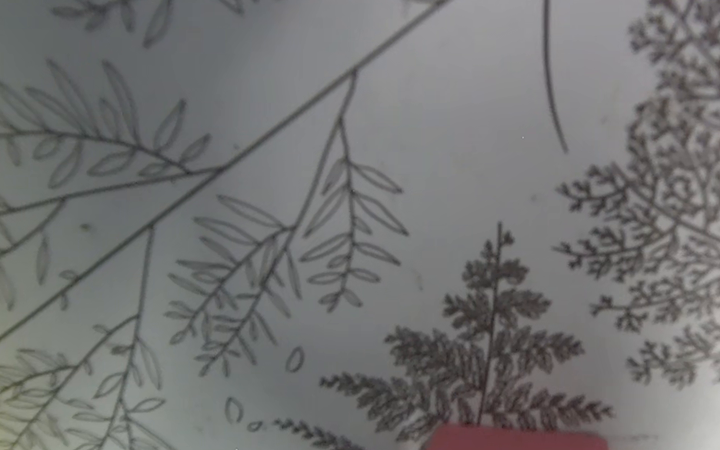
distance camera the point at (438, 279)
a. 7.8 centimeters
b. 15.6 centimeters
a
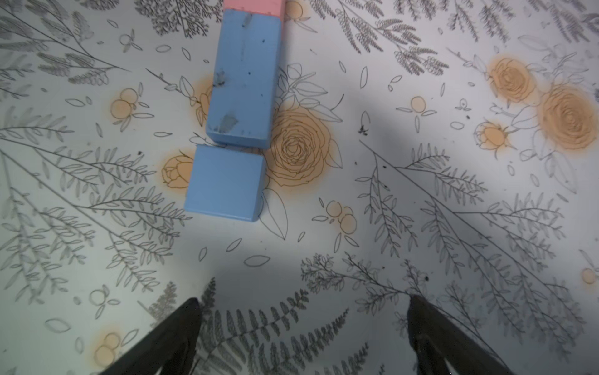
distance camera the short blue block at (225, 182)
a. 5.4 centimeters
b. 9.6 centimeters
b
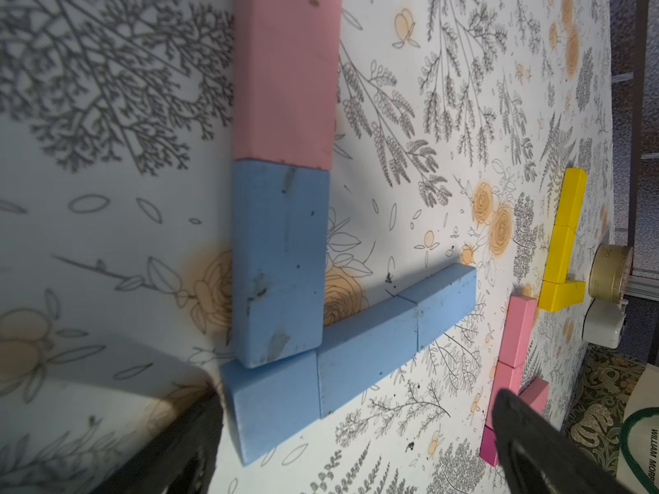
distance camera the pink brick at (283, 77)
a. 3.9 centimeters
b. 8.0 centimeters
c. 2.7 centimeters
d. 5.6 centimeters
b
